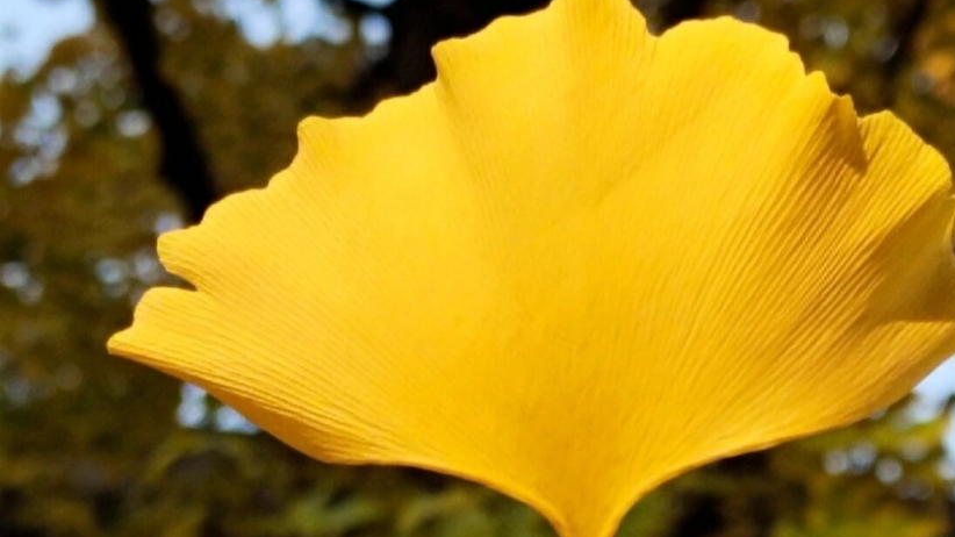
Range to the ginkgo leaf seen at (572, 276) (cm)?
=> Approx. 19.8 cm
